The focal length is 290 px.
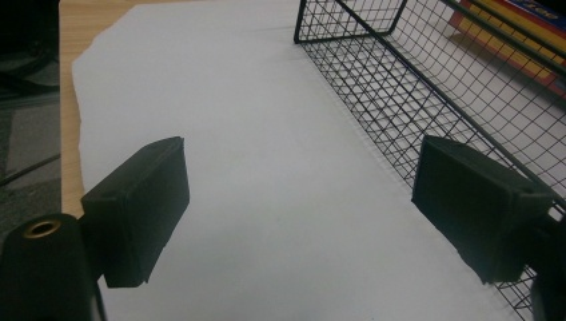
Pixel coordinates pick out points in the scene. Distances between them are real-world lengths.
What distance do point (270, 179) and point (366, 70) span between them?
167 mm

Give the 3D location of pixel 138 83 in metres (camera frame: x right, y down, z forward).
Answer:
(-0.131, -0.070, 0.260)

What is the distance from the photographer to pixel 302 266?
17.9 cm

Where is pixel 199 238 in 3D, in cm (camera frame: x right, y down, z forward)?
(-5.2, 4.9, 18.1)

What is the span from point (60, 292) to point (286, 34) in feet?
1.159

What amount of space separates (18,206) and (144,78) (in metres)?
0.924

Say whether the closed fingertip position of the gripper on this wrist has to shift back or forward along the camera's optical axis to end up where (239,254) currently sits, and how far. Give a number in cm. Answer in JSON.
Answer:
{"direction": "forward", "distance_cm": 7.1}

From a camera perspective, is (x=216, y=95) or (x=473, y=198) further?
(x=216, y=95)

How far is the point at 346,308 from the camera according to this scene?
0.168m

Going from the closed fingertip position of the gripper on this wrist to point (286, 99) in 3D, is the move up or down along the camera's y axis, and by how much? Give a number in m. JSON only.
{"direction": "up", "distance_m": 0.053}

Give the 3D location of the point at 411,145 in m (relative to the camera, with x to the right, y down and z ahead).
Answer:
(0.109, -0.013, 0.244)

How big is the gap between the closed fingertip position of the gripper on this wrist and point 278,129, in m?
0.145

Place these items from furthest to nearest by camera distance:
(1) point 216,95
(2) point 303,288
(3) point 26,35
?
1. (3) point 26,35
2. (1) point 216,95
3. (2) point 303,288

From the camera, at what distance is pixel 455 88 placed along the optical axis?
333mm

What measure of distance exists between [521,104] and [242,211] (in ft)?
1.140

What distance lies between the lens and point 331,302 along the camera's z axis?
0.553 feet

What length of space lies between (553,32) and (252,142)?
1.172 feet

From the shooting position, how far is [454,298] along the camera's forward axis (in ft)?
0.594

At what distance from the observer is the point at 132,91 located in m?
0.253

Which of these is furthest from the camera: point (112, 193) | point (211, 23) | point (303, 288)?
point (211, 23)

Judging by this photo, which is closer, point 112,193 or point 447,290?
point 112,193

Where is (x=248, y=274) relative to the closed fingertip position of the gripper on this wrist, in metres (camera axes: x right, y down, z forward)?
(-0.025, 0.072, 0.064)

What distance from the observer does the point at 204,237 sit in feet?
0.597

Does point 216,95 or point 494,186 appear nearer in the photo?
point 494,186

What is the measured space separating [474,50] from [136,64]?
0.431 meters

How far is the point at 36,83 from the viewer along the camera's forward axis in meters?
1.134

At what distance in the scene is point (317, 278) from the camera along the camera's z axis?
0.176 meters
